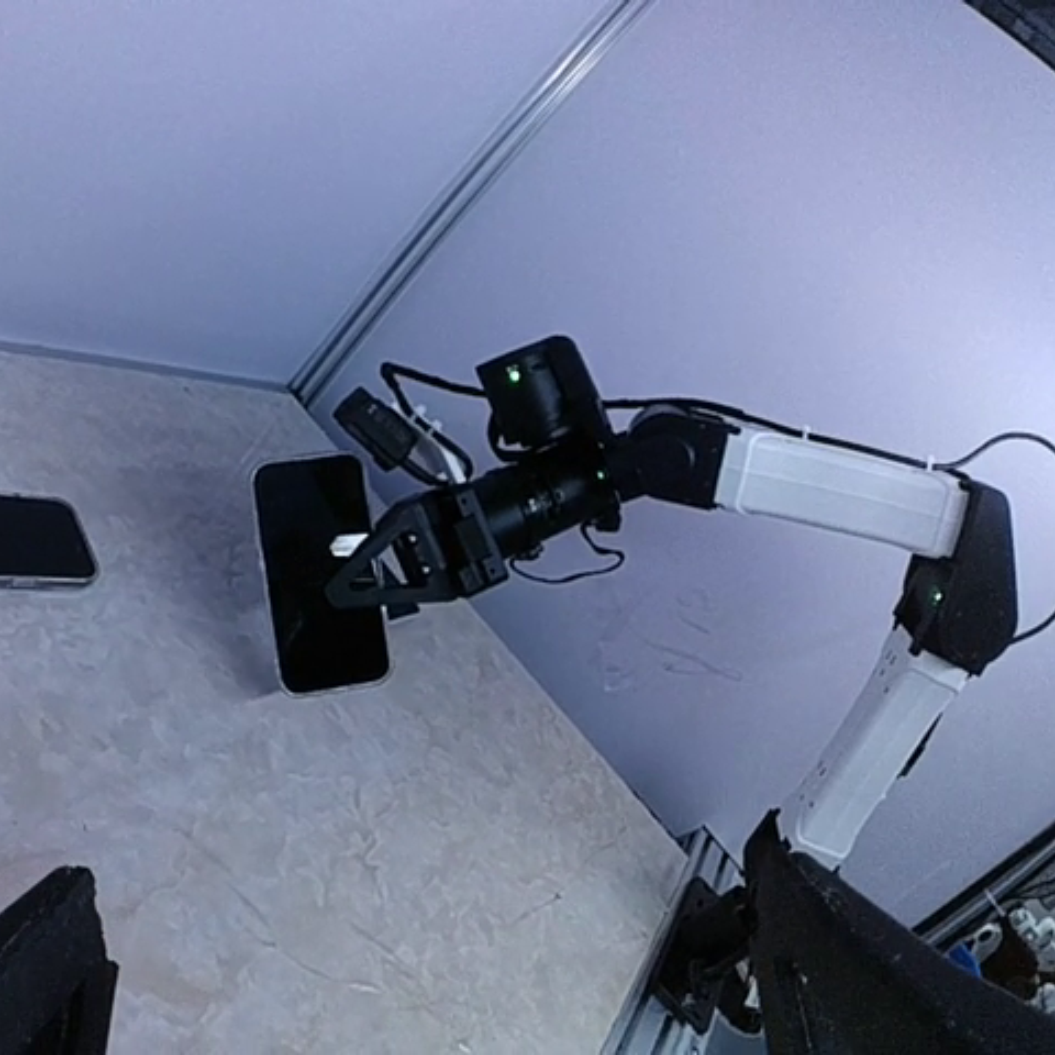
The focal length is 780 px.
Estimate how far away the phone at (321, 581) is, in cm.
49.9
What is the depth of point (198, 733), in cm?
44.1
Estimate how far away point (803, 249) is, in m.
0.72
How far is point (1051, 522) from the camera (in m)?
0.61
